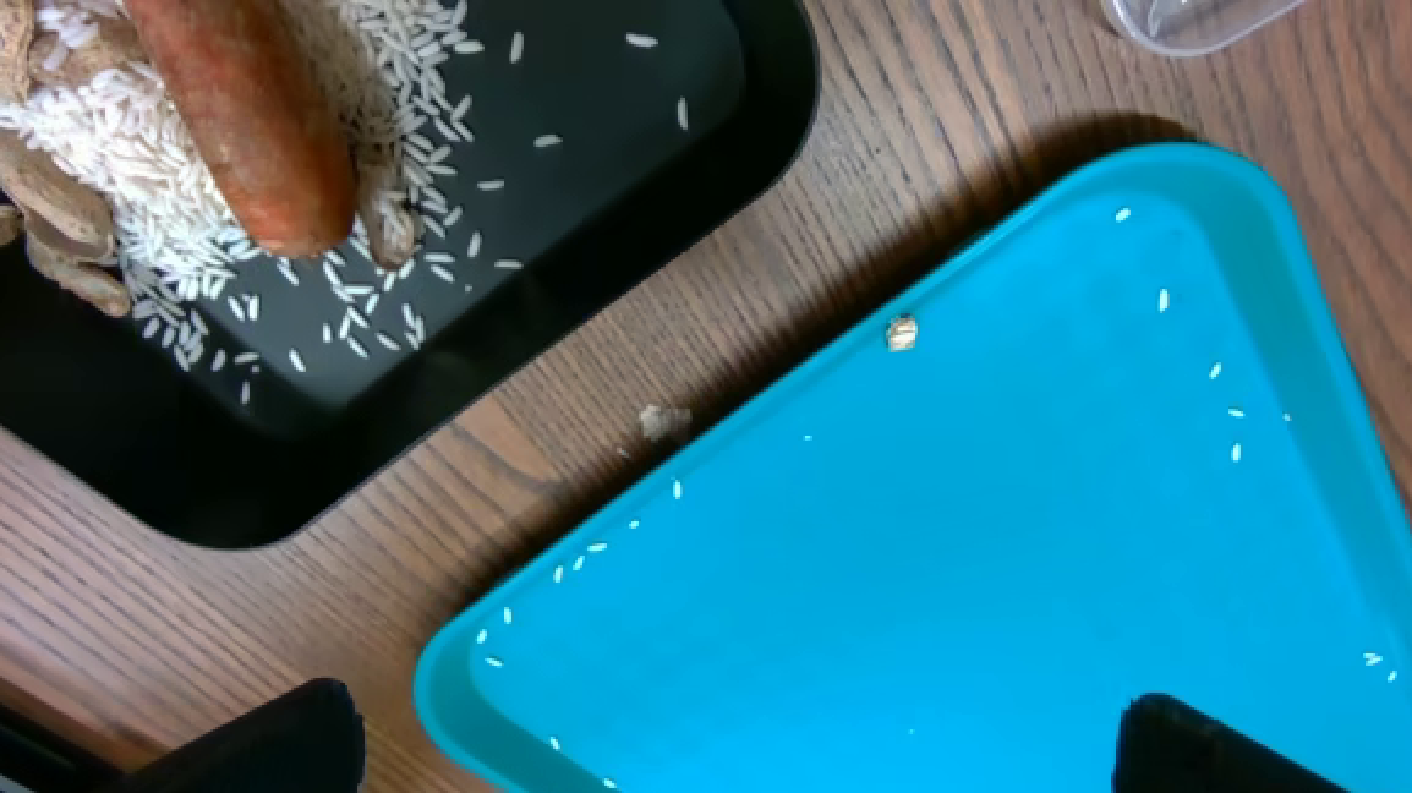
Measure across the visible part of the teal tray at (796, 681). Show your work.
Real size ≈ 31.4 cm
Edges: (501, 787), (1383, 461)
Apparent size = sqrt((1383 - 501)^2 + (787 - 461)^2) = 940 px
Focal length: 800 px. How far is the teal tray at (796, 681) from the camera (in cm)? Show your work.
Depth = focal length * real size / apparent size = 800 * 31.4 / 940 = 26.7 cm
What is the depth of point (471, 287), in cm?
20.3
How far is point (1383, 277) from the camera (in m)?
0.235
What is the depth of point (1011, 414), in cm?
24.1
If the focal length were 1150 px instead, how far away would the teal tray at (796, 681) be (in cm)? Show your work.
Depth = focal length * real size / apparent size = 1150 * 31.4 / 940 = 38.4 cm
